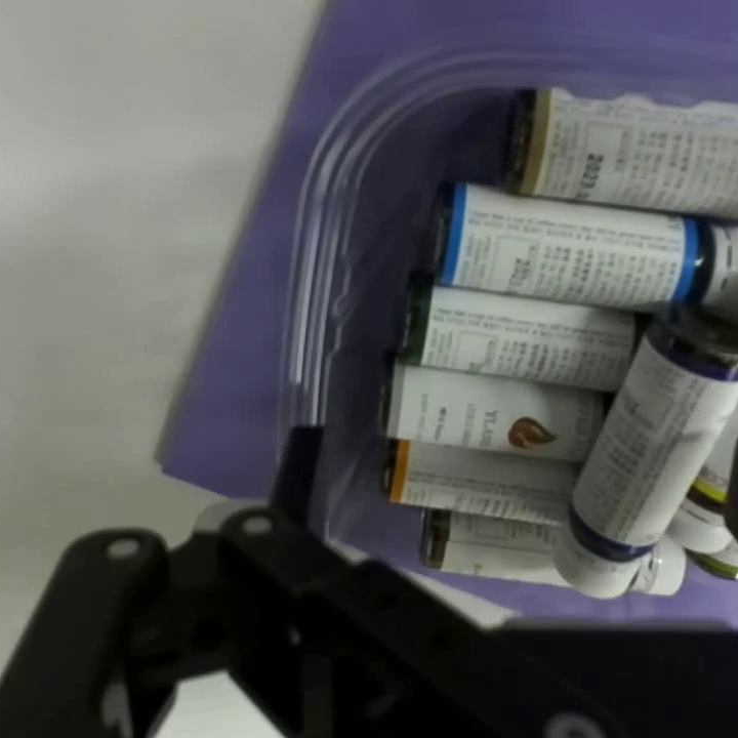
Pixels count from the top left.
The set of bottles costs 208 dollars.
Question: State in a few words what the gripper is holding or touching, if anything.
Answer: No held object is visible

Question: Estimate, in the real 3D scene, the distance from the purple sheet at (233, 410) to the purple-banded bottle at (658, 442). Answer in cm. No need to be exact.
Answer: 13 cm.

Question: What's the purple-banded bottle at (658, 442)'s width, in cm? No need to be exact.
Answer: 2 cm.

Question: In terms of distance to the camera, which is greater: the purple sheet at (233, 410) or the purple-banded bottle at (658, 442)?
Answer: The purple sheet.

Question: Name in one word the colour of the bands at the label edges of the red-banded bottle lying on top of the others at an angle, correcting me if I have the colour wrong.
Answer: Purple

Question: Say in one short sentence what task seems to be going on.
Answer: A robot seems to be sorting or packing small labelled bottles in a clear plastic container.

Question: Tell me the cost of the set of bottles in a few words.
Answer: 208 dollars

